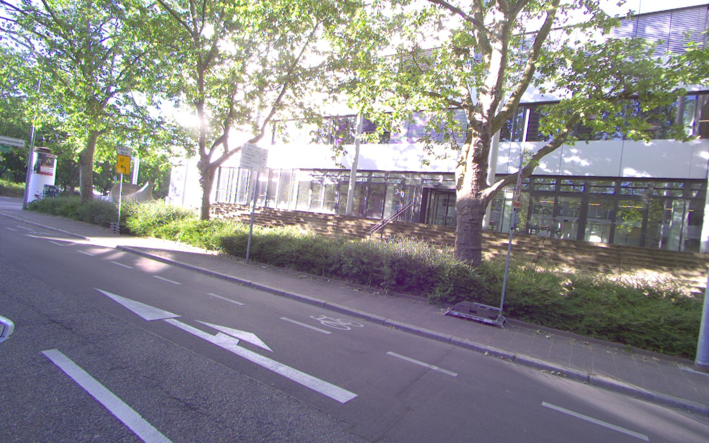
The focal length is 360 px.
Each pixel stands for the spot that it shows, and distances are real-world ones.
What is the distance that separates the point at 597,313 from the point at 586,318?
0.21 metres

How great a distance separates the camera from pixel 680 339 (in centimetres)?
621

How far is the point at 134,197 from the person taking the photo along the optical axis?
1795cm

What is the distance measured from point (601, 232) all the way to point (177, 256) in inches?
730

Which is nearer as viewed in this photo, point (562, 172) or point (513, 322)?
point (513, 322)

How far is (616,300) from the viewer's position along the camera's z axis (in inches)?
281

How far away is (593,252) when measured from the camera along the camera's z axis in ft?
44.6

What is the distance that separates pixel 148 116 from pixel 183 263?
15.0m

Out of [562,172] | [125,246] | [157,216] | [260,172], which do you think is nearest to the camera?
[260,172]

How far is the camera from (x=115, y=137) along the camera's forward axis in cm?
2354

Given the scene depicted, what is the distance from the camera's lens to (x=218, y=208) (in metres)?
24.9

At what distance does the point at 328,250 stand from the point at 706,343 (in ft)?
26.4

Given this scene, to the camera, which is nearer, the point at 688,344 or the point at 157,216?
the point at 688,344

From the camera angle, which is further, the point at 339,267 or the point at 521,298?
the point at 339,267

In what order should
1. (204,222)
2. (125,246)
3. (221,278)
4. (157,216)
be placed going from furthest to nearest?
(157,216), (204,222), (125,246), (221,278)

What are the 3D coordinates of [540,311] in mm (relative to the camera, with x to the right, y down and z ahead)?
(3658, 1531, 7250)

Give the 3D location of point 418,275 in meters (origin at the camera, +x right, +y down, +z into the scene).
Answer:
(1.47, 1.01, 8.54)

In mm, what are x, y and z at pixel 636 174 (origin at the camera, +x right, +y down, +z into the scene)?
(12964, -2543, 16835)

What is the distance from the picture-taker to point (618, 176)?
17.2 metres

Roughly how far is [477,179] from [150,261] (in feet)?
29.6

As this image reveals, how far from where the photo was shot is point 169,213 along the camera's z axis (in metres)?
15.3

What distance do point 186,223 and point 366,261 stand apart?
8.63 m

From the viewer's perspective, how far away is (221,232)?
13133 mm
